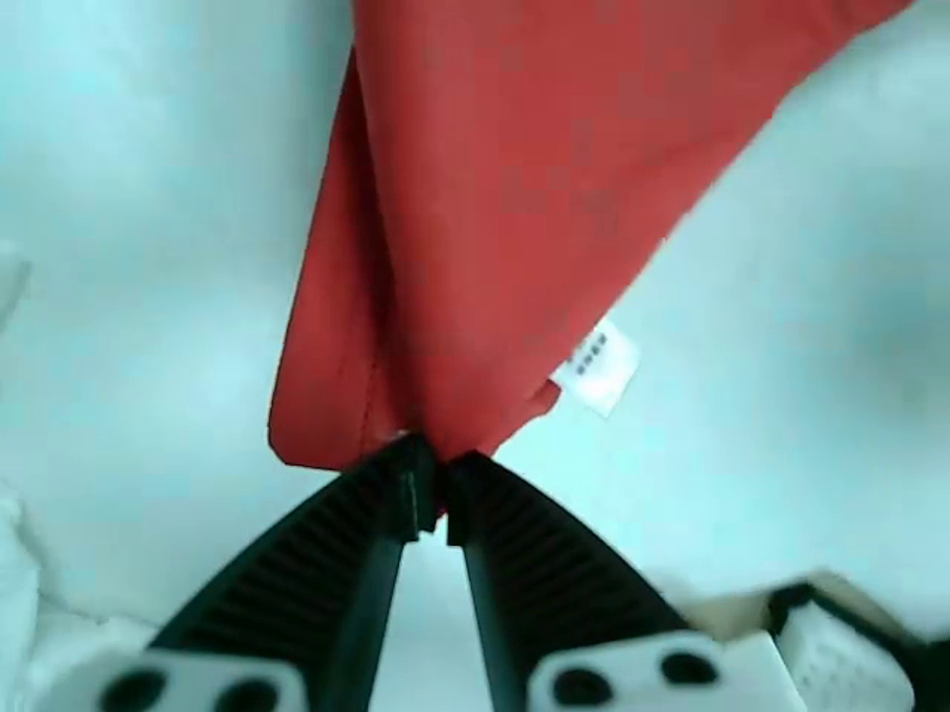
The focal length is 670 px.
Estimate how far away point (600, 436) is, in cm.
23.3
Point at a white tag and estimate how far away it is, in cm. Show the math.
Position in the image: (597, 367)
Edges: (577, 398), (630, 340)
Size in the image = √((630 - 577)² + (398 - 340)²) = 79 px
Physical size ≈ 2.6 cm
Distance from the camera = focal length × physical size / size in the image = 670 × 2.6 / 79 = 22.1 cm
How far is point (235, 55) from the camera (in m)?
0.19
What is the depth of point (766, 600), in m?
0.26
